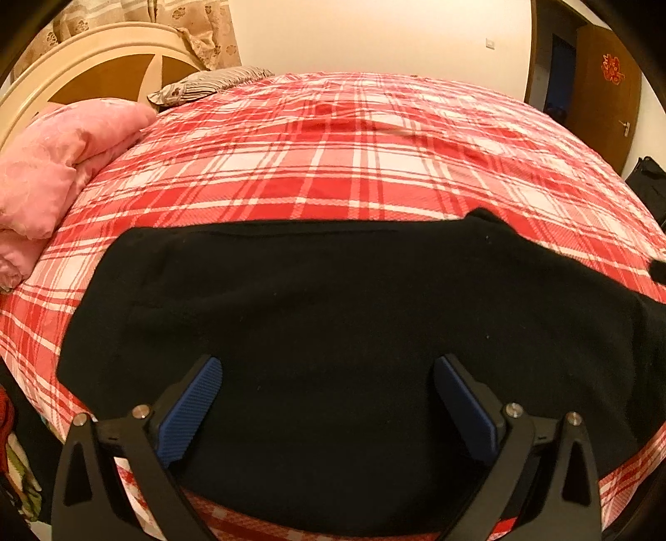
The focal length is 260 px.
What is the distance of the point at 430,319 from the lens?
0.355 ft

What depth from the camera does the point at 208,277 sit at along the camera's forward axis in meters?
0.12

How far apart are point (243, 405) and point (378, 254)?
0.311ft

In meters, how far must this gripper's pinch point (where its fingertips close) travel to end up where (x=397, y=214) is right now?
0.10

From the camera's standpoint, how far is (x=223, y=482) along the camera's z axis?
70mm

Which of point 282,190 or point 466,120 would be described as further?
point 466,120

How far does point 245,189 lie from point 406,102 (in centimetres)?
43.6

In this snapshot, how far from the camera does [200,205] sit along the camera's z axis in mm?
197

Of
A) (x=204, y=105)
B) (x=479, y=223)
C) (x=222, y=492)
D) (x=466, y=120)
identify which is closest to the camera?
(x=222, y=492)

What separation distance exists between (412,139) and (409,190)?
13.2 cm

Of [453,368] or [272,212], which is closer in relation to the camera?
[453,368]

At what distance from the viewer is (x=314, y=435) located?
8.5 cm

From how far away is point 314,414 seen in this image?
0.294ft

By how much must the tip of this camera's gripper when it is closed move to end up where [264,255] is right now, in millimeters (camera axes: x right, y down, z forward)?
(-32, -50, 1)

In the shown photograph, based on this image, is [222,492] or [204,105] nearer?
[222,492]

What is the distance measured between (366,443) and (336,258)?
8.6 cm

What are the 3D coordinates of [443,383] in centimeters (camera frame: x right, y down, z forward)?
(4.8, 4.0, 8.9)

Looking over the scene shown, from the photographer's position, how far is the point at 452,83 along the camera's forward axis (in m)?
0.88

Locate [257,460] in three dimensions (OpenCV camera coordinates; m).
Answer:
(-0.026, 0.067, 0.078)

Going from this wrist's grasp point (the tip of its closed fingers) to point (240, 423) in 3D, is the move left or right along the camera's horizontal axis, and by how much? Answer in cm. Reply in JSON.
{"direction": "left", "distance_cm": 3.4}

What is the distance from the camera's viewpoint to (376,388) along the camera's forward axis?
0.10 metres

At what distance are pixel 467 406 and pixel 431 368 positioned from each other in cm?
2.8

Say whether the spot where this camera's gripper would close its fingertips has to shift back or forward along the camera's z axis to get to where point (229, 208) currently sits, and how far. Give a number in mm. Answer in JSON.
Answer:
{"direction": "forward", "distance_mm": 58}

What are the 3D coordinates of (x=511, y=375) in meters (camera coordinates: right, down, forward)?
(0.086, 0.042, 0.089)

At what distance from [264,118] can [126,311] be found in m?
0.39

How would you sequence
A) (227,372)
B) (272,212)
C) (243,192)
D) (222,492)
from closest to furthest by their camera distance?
(222,492) → (227,372) → (272,212) → (243,192)

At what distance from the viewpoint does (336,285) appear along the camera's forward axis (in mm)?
119
